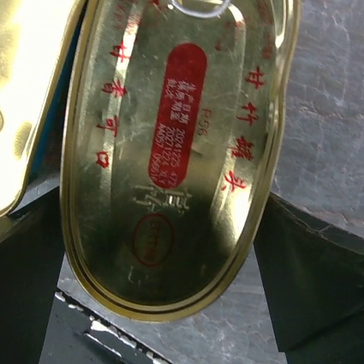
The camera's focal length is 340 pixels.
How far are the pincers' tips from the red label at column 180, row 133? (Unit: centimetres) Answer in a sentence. The red label at column 180, row 133 is 4.2 cm away.
